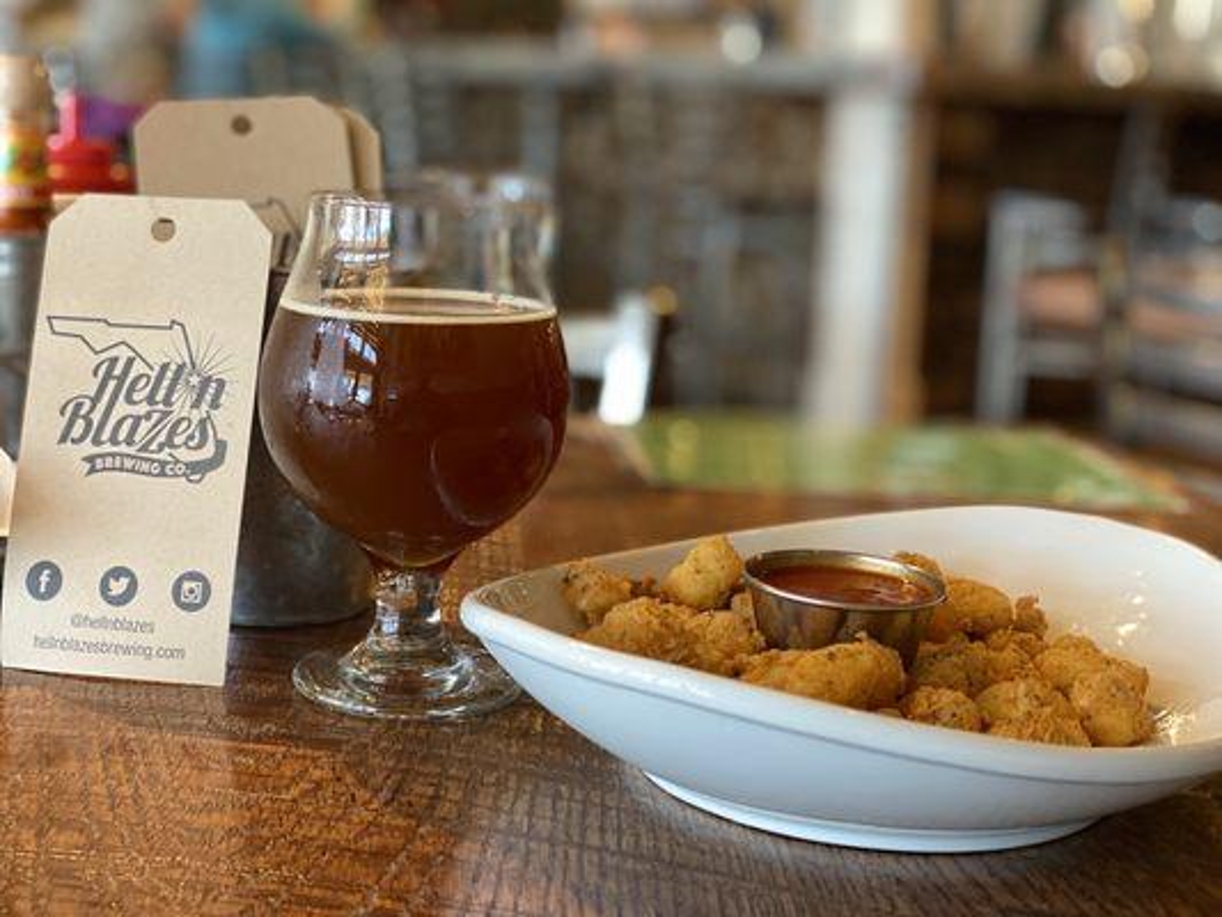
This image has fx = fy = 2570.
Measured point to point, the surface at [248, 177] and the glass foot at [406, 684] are 0.198 metres apart.
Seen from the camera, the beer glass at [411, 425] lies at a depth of 0.767 metres.
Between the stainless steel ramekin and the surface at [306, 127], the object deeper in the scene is the surface at [306, 127].
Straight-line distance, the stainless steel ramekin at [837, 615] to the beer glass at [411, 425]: 0.140 metres.
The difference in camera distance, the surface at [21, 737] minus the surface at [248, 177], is -0.129 metres.
